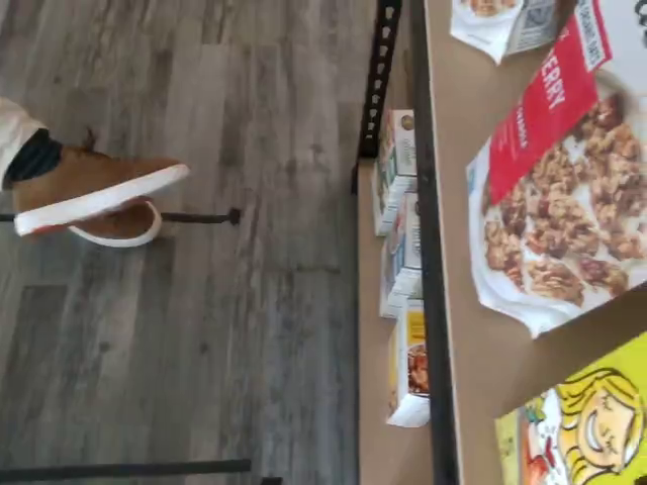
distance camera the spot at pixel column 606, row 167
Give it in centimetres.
24.8 centimetres.
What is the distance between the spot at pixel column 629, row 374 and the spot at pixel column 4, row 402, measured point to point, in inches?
42.2 inches.
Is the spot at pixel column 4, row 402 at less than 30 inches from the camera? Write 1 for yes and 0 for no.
0
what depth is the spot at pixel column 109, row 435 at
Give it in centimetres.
101.0 centimetres.
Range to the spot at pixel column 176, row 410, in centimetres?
103.2 centimetres.
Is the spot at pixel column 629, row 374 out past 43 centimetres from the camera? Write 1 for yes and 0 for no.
0
